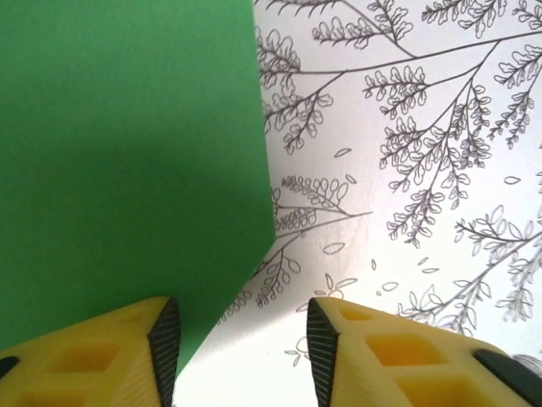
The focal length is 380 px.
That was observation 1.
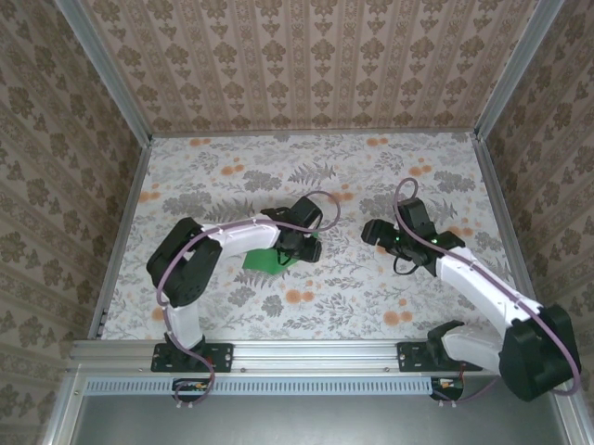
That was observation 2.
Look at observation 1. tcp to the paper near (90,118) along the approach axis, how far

1.3 centimetres.

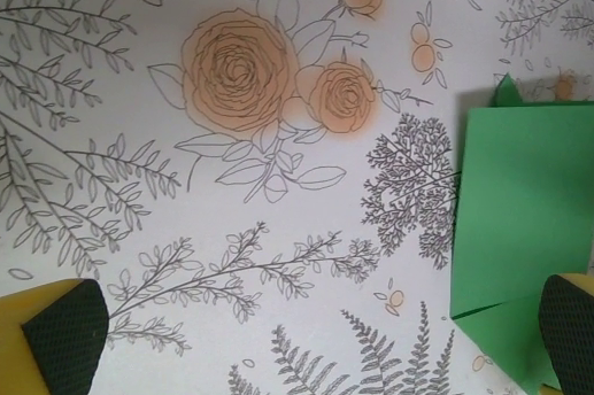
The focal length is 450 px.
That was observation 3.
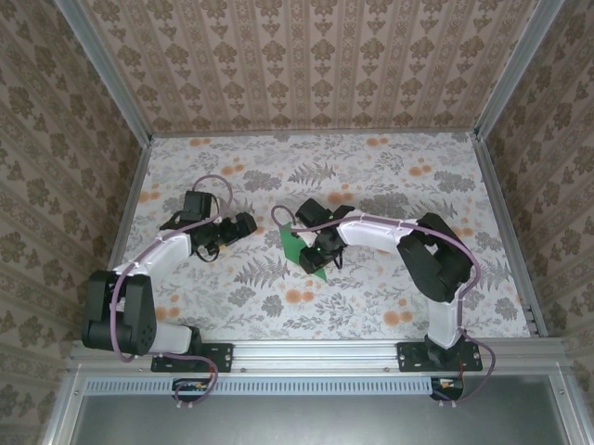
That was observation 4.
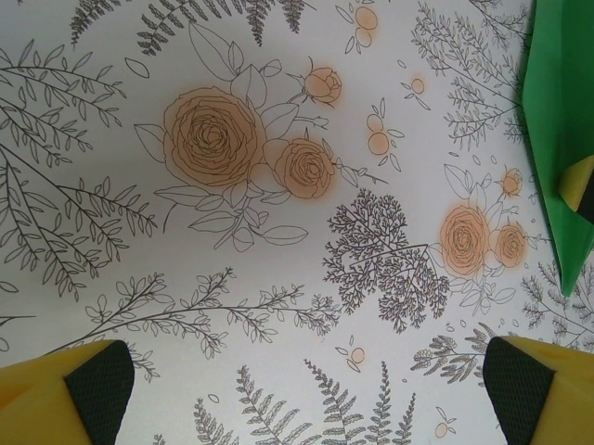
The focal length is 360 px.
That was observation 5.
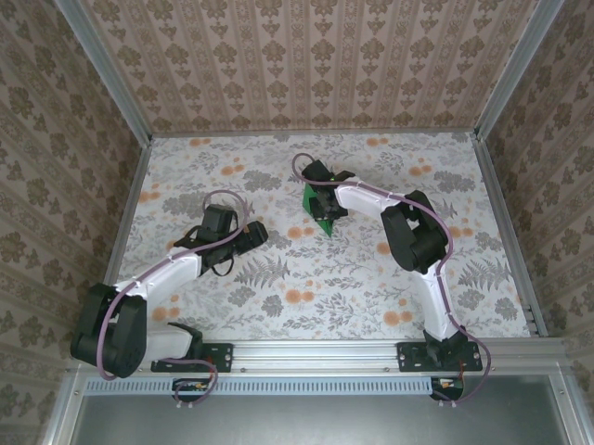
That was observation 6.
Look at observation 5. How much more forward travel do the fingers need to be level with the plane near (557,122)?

17.4 centimetres.

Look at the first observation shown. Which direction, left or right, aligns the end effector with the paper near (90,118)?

Left.

